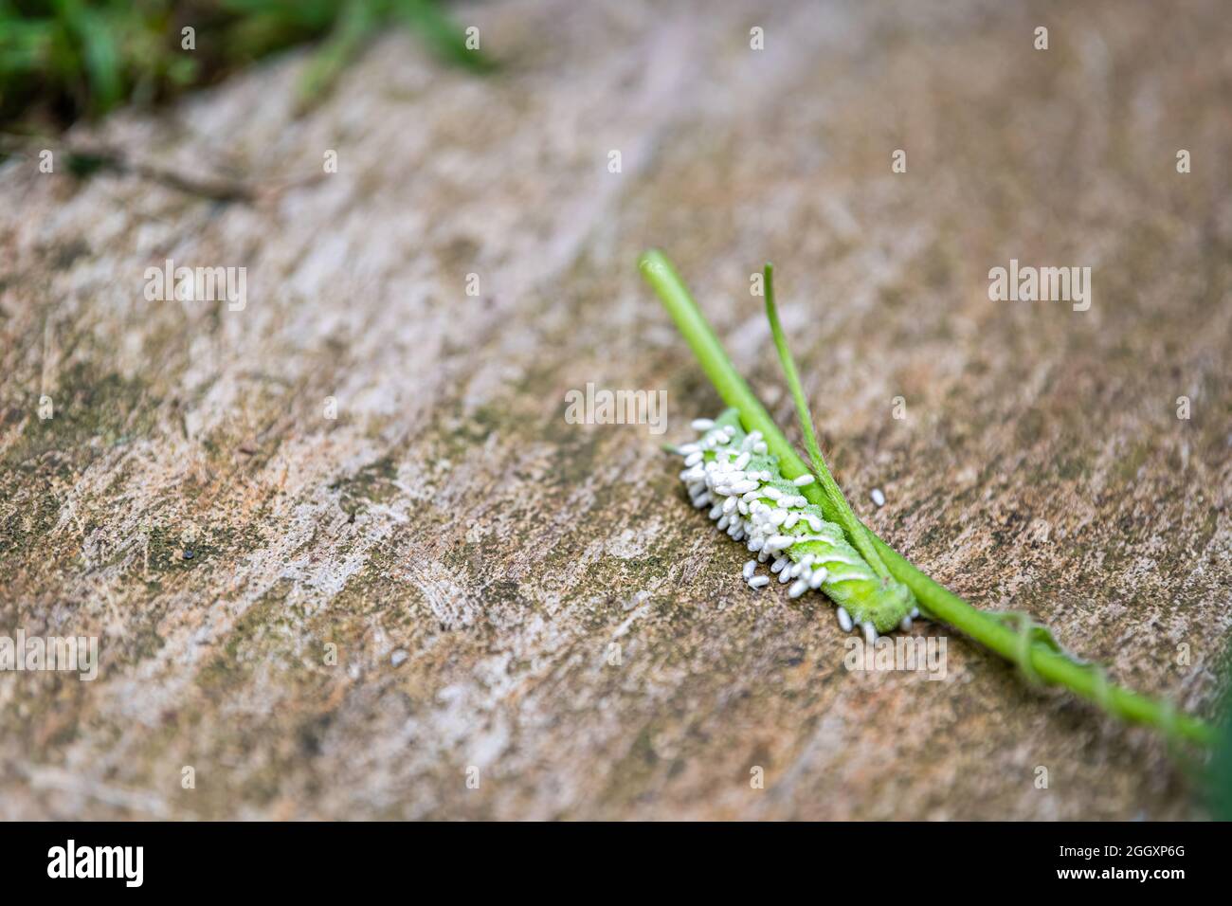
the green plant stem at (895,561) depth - 27 cm
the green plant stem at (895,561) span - 13 cm
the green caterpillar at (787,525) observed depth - 27 cm
